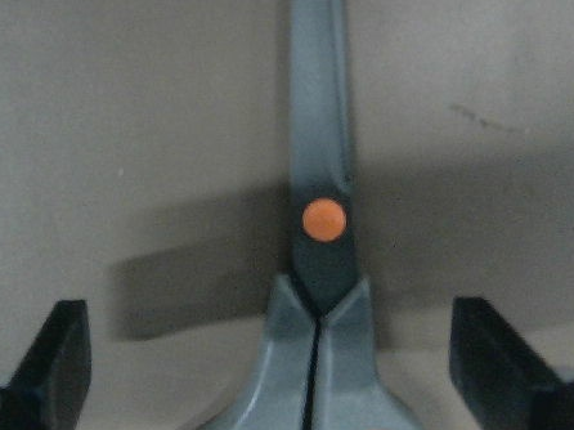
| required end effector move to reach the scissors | 11 mm to the right, 19 mm down, 13 mm back. |
